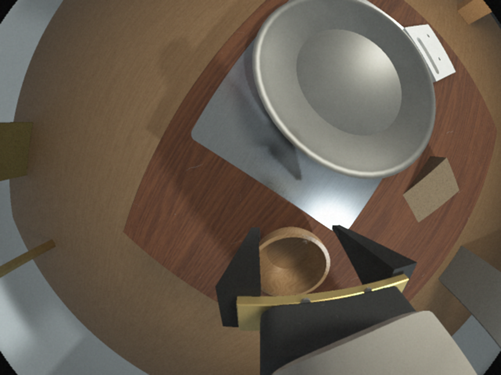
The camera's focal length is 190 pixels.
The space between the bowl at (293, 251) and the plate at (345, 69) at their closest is 7.7 cm.
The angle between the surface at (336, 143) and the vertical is 64°.
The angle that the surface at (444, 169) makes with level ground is 24°.
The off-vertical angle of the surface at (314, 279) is 6°.
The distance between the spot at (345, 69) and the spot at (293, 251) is 26.7 cm.
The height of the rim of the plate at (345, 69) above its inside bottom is 2.7 cm.
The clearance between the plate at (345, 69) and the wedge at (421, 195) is 4.0 cm.
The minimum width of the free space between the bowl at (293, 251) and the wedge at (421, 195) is 15.5 cm.
